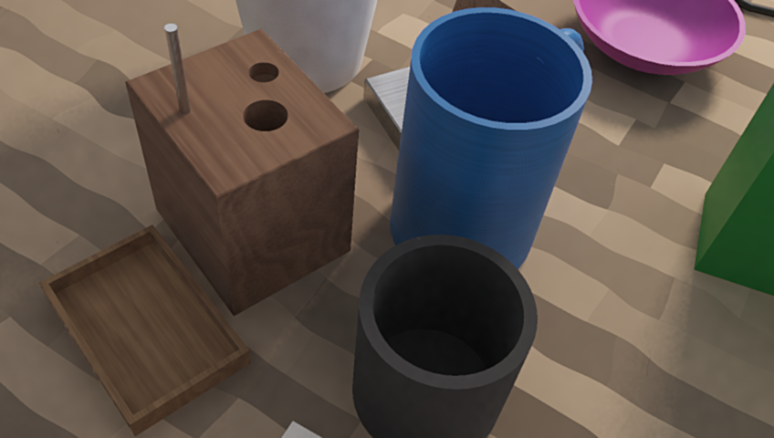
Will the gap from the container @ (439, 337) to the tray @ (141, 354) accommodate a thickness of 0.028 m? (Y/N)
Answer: Y
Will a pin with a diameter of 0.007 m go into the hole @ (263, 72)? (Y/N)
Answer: Y
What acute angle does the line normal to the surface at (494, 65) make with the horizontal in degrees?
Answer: 0
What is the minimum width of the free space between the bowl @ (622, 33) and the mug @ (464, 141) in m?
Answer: 0.067
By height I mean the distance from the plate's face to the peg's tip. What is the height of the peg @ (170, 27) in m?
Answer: 0.038
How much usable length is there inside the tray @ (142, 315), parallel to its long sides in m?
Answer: 0.070
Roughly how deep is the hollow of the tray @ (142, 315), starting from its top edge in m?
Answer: 0.008
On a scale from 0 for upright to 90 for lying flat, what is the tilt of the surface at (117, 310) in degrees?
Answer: 90
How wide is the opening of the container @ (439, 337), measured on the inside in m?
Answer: 0.051
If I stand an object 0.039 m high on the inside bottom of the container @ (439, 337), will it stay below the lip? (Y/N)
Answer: Y
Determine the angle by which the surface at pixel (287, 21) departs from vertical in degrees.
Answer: 8
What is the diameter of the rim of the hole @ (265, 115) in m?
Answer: 0.016
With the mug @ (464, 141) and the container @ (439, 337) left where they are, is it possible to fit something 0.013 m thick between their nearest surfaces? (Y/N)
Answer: Y
